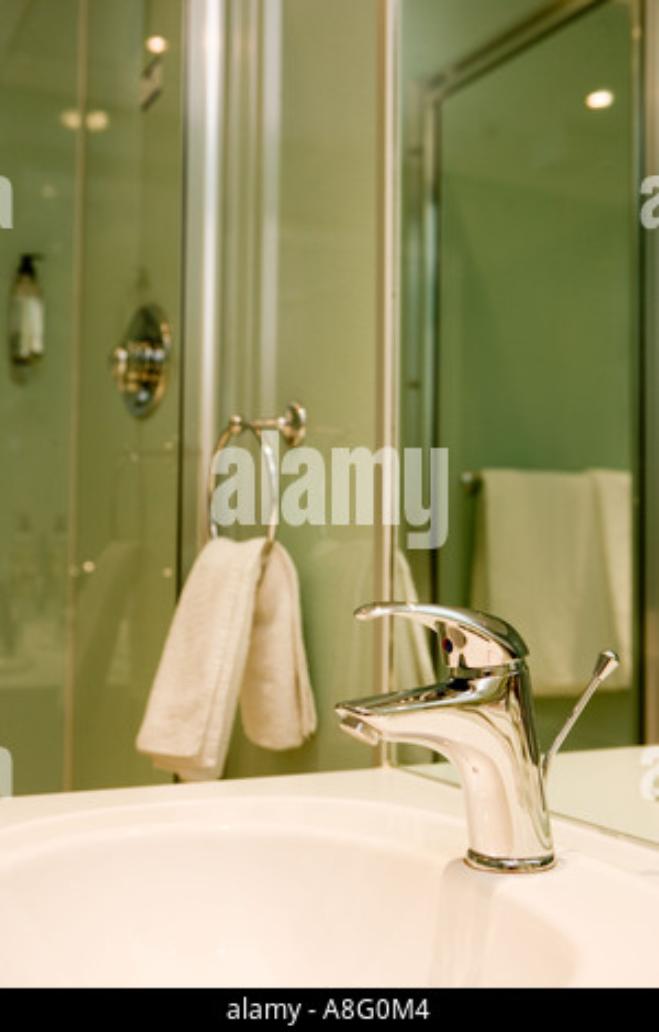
the depth at the chrome faucet?
[a] 851 mm
[b] 1198 mm
Answer:
[a]
If I drew a straight line from the faucet lever handle at (458,633) to the chrome faucet at (477,730), how long would it be?
[a] 52 mm
[b] 92 mm
Answer:
[a]
What distance is the faucet lever handle at (458,633) from the camera at?
[a] 855 mm
[b] 3600 mm
[c] 416 mm
[d] 1754 mm
Answer:
[a]
